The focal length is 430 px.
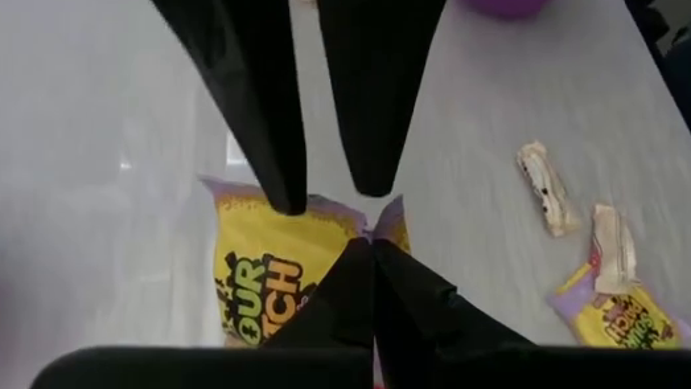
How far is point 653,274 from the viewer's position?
0.333 m

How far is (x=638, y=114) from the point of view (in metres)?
0.395

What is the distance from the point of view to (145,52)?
36.9 centimetres

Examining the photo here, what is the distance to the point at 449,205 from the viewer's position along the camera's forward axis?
34.0cm

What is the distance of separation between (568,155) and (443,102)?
116 millimetres

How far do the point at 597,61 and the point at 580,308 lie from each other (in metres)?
0.250

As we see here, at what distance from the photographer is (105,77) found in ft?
1.161

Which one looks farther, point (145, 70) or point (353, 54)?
point (145, 70)

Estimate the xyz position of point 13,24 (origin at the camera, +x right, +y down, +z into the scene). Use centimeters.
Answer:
(-29.5, -15.1, 36.6)

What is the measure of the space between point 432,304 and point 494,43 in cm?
40.2

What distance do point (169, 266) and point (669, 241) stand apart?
15.15 inches

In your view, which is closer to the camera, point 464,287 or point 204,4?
point 204,4

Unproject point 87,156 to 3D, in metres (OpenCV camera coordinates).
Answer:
(-0.200, -0.029, 0.324)

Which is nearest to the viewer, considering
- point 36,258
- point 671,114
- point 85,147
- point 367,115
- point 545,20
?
point 367,115

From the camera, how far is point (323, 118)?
36.0 centimetres

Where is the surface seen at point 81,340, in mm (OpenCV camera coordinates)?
(-173, 95, 273)

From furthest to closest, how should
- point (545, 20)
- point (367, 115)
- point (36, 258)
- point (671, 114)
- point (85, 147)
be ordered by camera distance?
point (545, 20)
point (671, 114)
point (85, 147)
point (36, 258)
point (367, 115)

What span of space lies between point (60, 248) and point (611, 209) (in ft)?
1.343

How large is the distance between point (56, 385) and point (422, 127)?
352mm

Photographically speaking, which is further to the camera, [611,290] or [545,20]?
[545,20]

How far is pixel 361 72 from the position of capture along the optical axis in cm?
11.4

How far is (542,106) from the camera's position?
38.9 centimetres

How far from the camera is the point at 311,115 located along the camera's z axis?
360 millimetres
